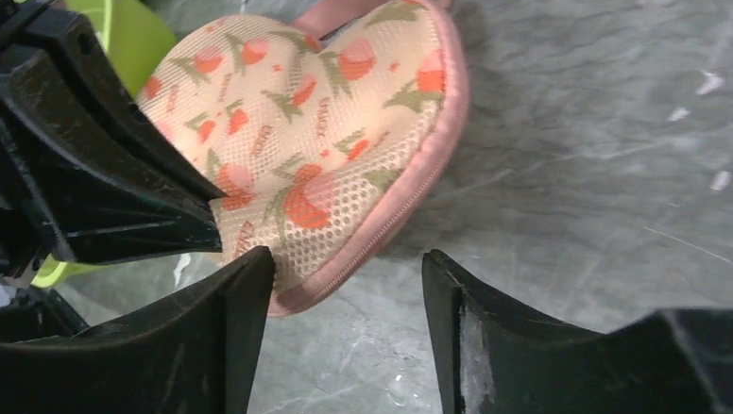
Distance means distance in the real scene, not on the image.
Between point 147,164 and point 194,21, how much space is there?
0.905 feet

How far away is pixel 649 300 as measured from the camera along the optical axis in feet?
0.571

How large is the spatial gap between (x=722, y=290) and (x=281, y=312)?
171 millimetres

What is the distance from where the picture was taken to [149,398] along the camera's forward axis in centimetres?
6.3

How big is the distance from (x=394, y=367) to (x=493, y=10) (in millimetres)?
208

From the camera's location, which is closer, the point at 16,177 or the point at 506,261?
the point at 16,177

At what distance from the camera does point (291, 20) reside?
0.311 metres

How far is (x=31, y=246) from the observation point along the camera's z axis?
17.3cm

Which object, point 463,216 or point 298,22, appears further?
point 298,22

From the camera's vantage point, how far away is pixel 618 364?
0.040m

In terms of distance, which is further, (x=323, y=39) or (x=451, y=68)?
(x=323, y=39)

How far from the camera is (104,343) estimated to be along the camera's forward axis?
0.190 ft

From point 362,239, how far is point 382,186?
18 mm

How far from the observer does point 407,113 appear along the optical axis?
0.512 ft

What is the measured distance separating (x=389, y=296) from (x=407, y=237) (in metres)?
0.037

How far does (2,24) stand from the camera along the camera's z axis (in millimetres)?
140

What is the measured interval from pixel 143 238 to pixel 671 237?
0.237 meters

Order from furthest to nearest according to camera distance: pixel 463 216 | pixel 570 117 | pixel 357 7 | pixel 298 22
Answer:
pixel 298 22 > pixel 357 7 > pixel 463 216 > pixel 570 117

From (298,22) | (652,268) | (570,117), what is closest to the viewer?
(652,268)

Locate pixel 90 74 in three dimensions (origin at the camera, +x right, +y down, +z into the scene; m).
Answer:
(-0.105, -0.050, 0.152)

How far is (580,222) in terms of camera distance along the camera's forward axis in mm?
191

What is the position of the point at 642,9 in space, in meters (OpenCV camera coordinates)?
(0.125, -0.089, 0.184)

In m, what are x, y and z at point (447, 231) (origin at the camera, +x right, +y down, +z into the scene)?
(0.044, 0.014, 0.227)
